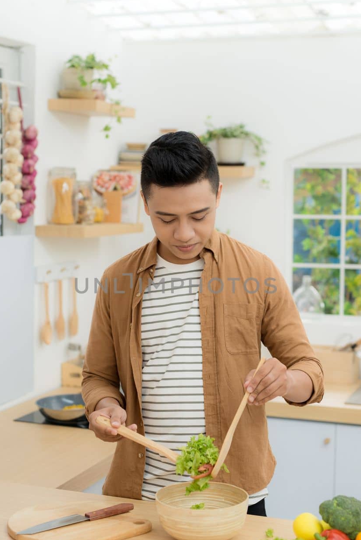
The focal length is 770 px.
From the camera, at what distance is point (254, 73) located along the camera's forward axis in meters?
3.83

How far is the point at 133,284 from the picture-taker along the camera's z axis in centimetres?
186

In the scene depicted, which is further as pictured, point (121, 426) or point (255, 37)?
point (255, 37)

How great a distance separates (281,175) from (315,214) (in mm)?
303

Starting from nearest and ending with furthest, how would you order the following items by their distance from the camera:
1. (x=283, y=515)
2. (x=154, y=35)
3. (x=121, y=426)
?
(x=121, y=426), (x=283, y=515), (x=154, y=35)

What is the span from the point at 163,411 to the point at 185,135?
63cm

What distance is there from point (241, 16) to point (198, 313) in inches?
80.4

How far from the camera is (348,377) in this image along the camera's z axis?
11.8ft

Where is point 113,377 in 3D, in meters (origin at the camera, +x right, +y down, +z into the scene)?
(-0.17, 0.27, 1.93)

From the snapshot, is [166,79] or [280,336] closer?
[280,336]

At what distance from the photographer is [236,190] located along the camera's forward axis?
3.93 m

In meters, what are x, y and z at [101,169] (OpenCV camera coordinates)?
(-0.39, -0.50, 3.82)

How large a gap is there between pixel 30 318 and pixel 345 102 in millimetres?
1786

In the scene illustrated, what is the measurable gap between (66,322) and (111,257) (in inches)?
20.7

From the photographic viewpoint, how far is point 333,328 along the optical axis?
3.82 meters

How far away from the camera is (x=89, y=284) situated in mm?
3738

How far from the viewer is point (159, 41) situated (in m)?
3.94

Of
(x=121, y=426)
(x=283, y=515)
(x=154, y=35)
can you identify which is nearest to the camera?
(x=121, y=426)

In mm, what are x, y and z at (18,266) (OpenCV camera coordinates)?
(-654, -12, 3115)

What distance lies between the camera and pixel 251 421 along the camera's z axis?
5.94 ft

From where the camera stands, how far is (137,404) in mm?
1834

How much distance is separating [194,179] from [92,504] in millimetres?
758

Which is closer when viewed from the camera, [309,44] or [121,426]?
[121,426]
